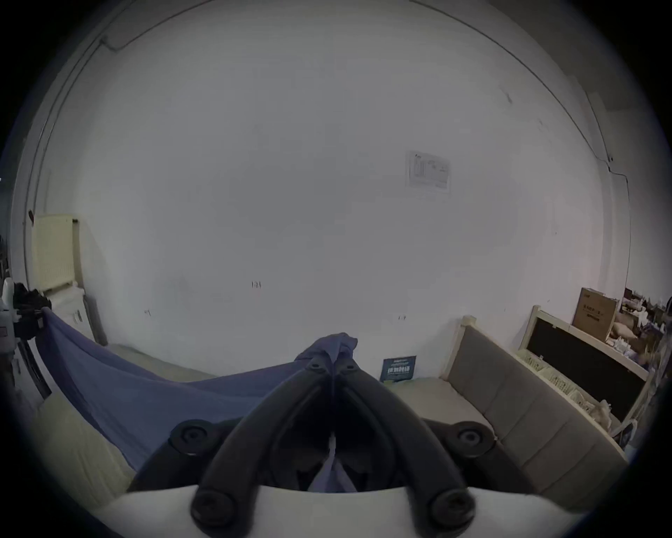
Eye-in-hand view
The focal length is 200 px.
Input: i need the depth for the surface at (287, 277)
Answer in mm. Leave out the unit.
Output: 720
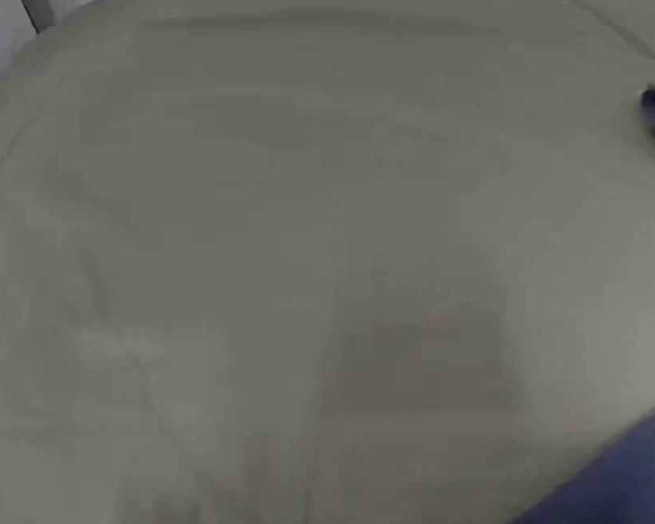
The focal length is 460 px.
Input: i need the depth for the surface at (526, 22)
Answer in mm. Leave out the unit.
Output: 232
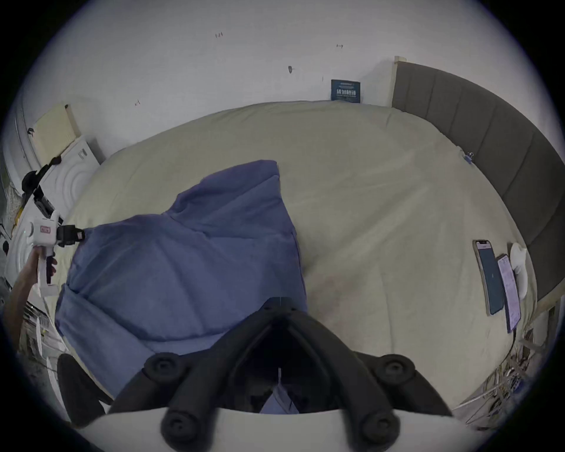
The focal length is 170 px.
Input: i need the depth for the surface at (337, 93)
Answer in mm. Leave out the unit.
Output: 708
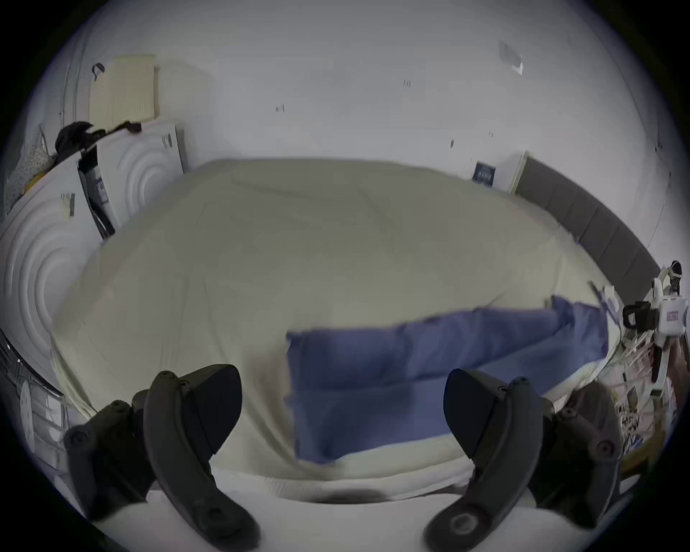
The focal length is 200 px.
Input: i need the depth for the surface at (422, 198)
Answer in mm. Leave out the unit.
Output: 578
